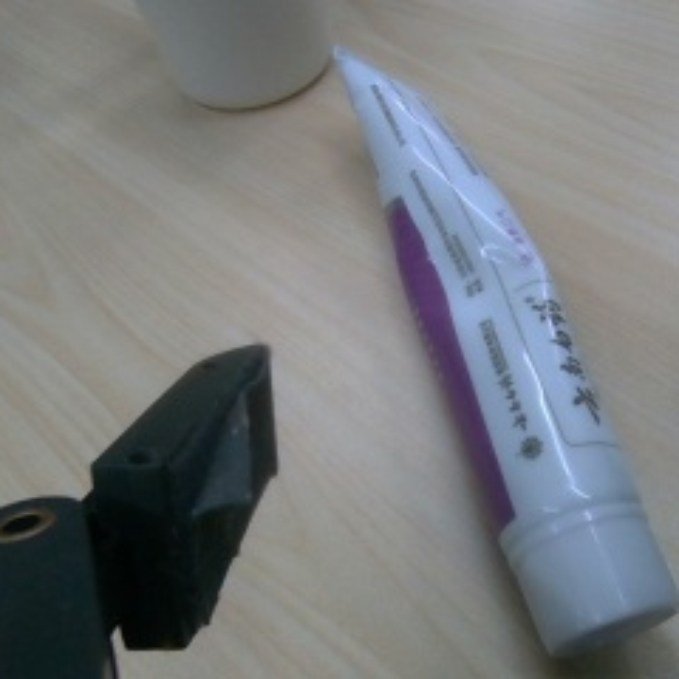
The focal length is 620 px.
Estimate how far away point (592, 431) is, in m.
0.125
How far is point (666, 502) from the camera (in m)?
0.144
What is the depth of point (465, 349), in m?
0.146
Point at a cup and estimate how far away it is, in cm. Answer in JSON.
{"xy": [244, 49], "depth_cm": 22.7}
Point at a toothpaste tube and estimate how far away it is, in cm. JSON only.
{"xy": [553, 468], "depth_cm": 12.2}
